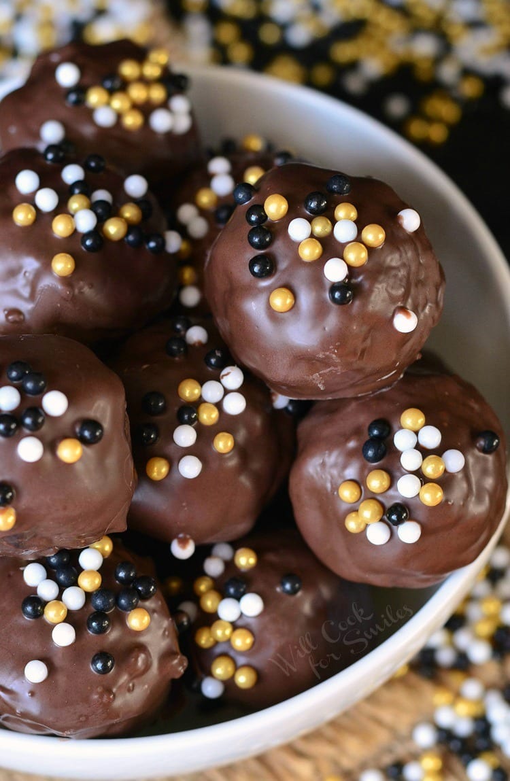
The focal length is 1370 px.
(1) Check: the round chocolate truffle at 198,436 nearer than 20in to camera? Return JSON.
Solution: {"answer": true}
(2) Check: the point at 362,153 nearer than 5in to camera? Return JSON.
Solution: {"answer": false}
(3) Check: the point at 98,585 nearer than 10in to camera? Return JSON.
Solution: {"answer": true}
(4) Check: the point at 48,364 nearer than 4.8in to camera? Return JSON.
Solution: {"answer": false}
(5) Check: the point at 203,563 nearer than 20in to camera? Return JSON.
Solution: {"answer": true}
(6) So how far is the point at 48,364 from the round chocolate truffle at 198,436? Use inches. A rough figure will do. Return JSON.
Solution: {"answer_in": 1}
